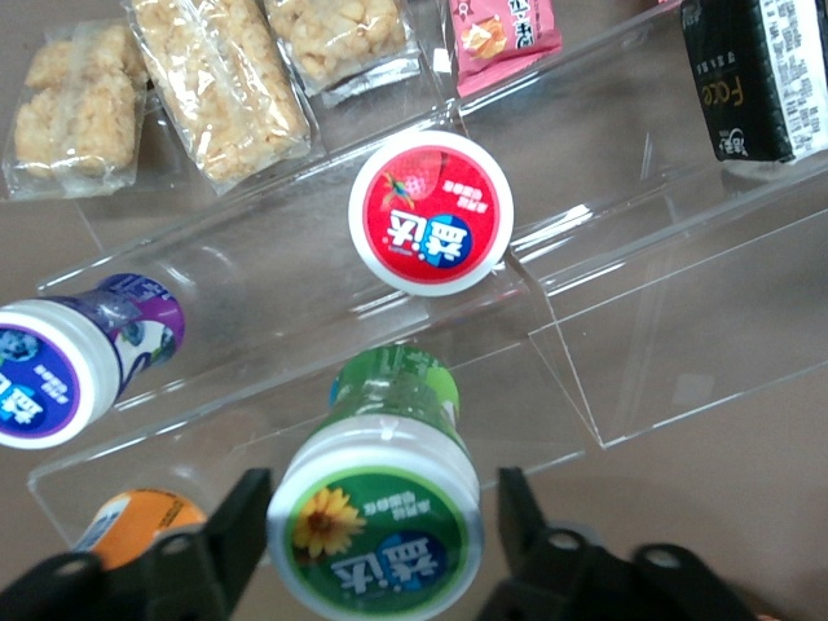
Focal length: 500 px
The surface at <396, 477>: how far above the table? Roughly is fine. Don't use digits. Twenty-three centimetres.
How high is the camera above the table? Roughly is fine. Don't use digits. Thirty-four centimetres.
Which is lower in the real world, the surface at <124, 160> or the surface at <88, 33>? The surface at <88, 33>.
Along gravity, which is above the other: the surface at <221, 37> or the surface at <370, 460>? The surface at <370, 460>.
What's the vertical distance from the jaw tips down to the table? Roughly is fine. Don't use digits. Twenty centimetres.
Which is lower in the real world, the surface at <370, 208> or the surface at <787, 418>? The surface at <787, 418>.
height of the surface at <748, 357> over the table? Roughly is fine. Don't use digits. Zero centimetres.
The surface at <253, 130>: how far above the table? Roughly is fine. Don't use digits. Five centimetres.
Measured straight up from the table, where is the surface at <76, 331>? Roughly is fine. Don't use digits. Seventeen centimetres.
